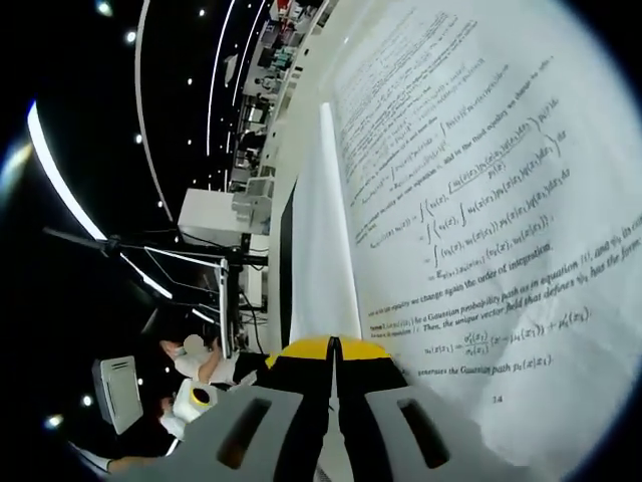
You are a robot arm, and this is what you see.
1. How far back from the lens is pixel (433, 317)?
I'd estimate 6.4 cm.
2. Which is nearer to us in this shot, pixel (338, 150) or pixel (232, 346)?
Pixel (338, 150) sits closer.
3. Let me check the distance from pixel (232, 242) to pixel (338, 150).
About 464.6 cm apart.
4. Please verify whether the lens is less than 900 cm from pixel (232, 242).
yes
